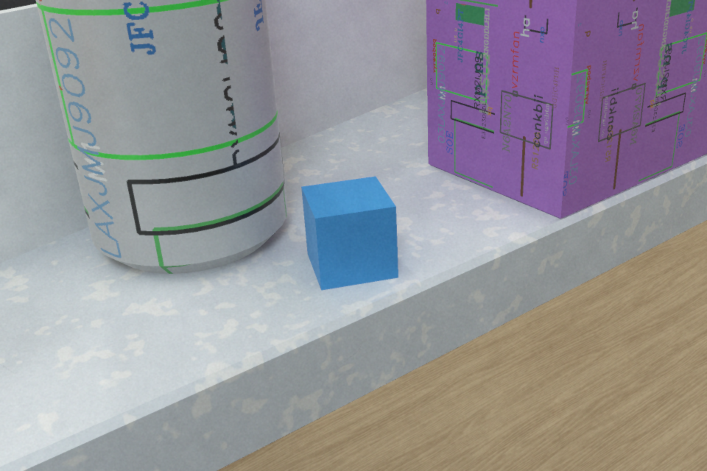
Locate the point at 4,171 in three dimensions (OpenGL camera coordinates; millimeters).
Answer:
(-109, 20, -243)

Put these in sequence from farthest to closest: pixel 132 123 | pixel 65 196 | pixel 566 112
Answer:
pixel 65 196, pixel 566 112, pixel 132 123

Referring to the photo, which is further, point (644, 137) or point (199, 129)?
point (644, 137)

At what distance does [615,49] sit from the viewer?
242mm

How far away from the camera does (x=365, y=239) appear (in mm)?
221

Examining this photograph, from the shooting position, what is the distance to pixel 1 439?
0.175 metres

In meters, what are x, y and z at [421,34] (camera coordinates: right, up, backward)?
(0.033, 0.098, -0.381)

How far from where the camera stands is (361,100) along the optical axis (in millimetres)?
361

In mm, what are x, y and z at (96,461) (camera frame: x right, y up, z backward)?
(-59, -52, -179)

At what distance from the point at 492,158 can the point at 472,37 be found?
0.042m

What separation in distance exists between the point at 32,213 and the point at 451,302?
0.138m

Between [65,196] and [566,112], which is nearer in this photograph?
[566,112]

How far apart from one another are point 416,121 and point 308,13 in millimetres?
68

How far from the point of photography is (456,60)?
0.272m

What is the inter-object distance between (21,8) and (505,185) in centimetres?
16.6

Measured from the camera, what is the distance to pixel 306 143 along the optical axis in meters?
0.333

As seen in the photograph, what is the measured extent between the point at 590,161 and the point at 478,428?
1254mm

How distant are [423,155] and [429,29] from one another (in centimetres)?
5.4

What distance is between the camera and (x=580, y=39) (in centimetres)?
23.1

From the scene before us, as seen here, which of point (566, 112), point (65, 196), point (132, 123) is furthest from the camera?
point (65, 196)

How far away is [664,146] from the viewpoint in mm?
278

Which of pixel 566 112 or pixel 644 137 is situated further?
pixel 644 137

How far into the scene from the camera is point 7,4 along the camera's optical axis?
29.1cm
